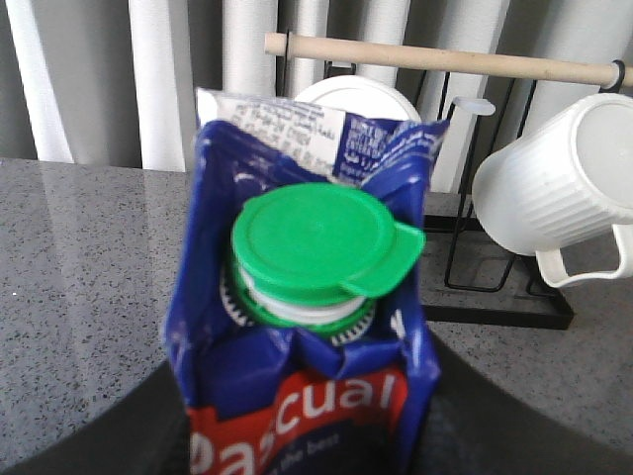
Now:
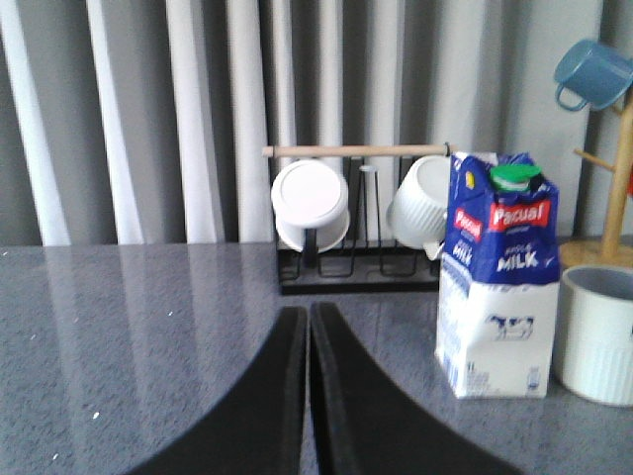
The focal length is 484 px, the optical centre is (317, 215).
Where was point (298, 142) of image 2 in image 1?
[327, 24]
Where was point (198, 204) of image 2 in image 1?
[157, 112]
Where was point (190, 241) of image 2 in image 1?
[146, 167]
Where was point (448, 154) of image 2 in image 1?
[617, 89]
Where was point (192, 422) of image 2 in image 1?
out of view
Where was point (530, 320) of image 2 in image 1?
out of view
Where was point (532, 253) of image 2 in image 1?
out of view
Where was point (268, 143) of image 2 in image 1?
[276, 21]
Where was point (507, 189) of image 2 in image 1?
out of view
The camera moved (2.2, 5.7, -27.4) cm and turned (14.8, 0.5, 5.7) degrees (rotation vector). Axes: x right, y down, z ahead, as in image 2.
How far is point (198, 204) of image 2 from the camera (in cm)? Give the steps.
Match in image 1: (157, 112)
Lens distortion: small
Corrected for the turn = (157, 112) rotated by (-14.8, -0.5, -5.7) degrees = (152, 255)
Parallax in y = 255 - 204 = 51 px
Pixels from centre = 255 - 215 = 40 px
Depth = (focal length * move down - pixels from centre * move ahead) / parallax = (484 * 5.7 - 40 * (-27.4)) / 51 = (2758.8 - (-1096)) / 51 = 3854.8 / 51 = 75.6 cm
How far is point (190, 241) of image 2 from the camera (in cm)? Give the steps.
Match in image 1: (146, 167)
Lens distortion: small
Corrected for the turn = (146, 167) rotated by (-14.8, -0.5, -5.7) degrees = (141, 311)
Parallax in y = 311 - 241 = 70 px
Pixels from centre = 311 - 215 = 96 px
Depth = (focal length * move down - pixels from centre * move ahead) / parallax = (484 * 5.7 - 96 * (-27.4)) / 70 = (2758.8 - (-2630.4)) / 70 = 5389.2 / 70 = 77.0 cm
